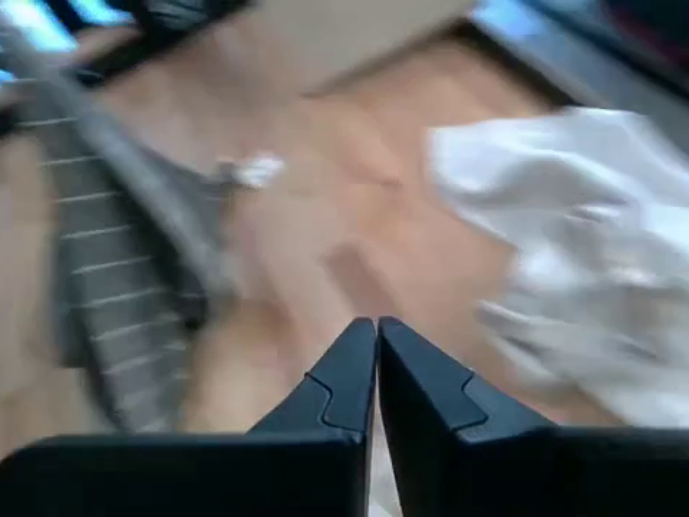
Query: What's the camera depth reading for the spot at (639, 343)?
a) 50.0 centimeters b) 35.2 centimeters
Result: b)
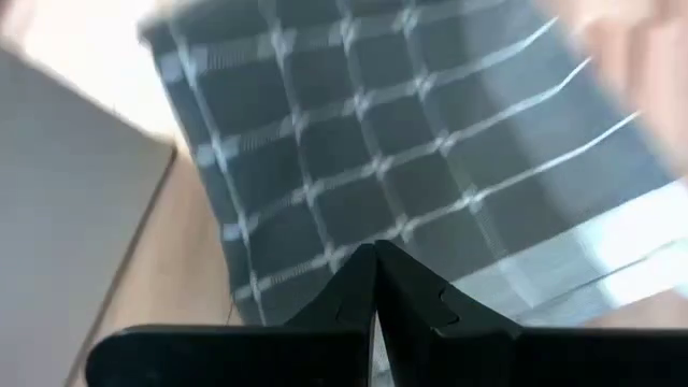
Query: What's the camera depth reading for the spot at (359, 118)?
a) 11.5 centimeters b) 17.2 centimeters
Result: b)
